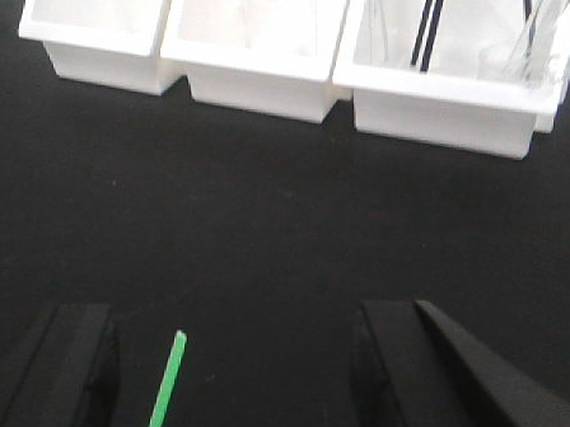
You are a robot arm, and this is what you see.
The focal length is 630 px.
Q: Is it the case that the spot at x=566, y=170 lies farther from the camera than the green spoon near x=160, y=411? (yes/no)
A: yes
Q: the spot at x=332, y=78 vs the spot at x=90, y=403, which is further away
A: the spot at x=332, y=78
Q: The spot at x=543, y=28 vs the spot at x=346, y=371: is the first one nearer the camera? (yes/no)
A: no
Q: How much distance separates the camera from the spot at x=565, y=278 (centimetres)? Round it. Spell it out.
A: thirty-nine centimetres
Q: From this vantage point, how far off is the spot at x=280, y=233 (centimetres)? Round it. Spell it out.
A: forty-three centimetres
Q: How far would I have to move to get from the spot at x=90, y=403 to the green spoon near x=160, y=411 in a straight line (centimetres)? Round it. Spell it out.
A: sixteen centimetres
